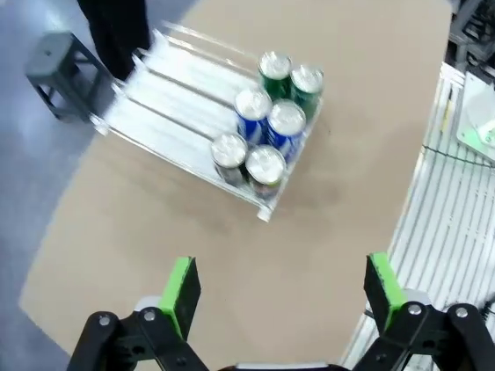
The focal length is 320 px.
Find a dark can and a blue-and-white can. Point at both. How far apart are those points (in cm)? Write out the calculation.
Dark can: pixel (229, 149), depth: about 43.7 cm
Blue-and-white can: pixel (286, 120), depth: about 43.6 cm
Offset across the image: about 8.8 cm
Depth offset = 43.7 - 43.6 = 0.1 cm
Distance = sqrt(offset across the image^2 + depth offset^2) = sqrt(8.8^2 + 0.1^2) = 8.8 cm
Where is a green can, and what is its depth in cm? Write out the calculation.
Location: (274, 65)
Edges: (261, 76), (288, 76)
Size in the image = 288 - 261 = 27 px
Real size: about 4.1 cm
Distance from the camera = focal length * real size / size in the image = 320 * 4.1 / 27 = 48.6 cm
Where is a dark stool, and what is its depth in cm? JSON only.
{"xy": [51, 69], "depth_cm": 112.9}
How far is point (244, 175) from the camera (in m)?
0.483
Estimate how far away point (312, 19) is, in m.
0.676
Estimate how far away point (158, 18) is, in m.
1.781
